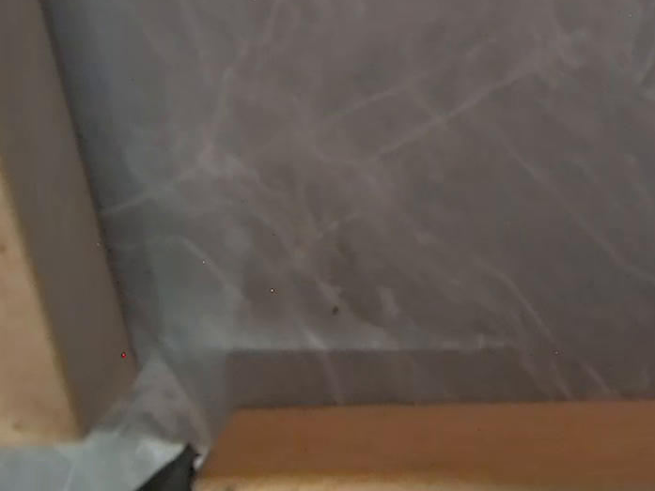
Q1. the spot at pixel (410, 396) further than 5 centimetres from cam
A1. Yep

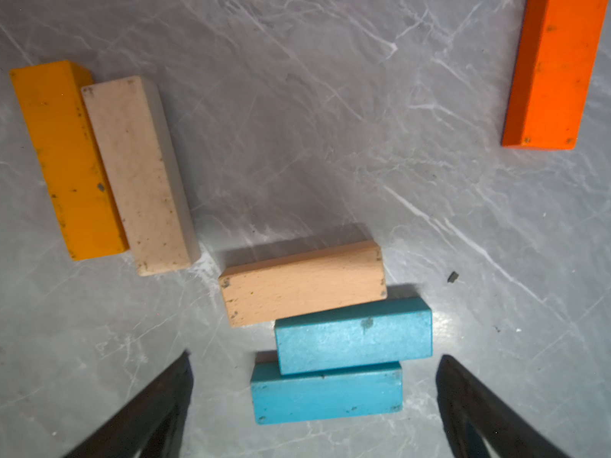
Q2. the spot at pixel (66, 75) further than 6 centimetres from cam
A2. Yep

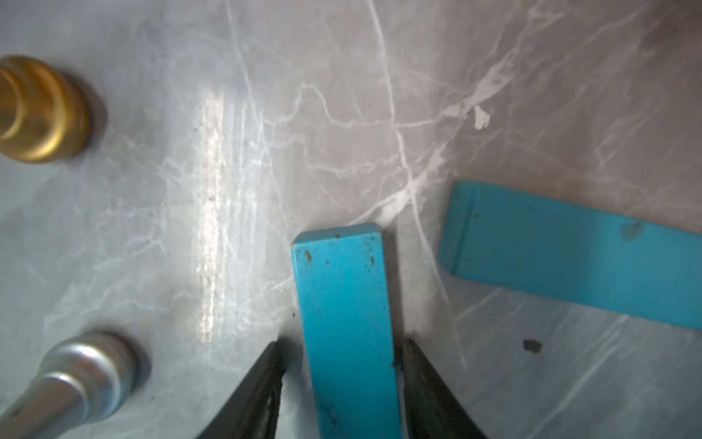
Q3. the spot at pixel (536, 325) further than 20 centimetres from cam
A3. Nope

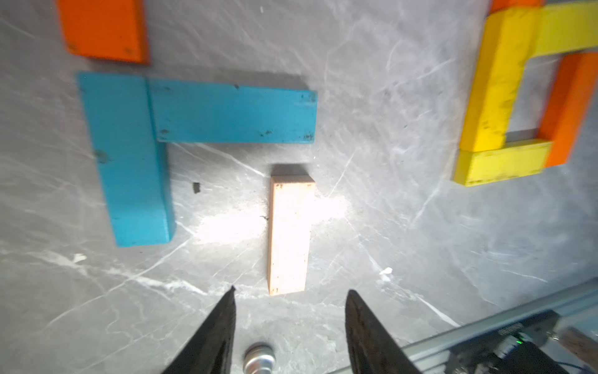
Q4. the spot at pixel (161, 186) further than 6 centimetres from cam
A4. Yep

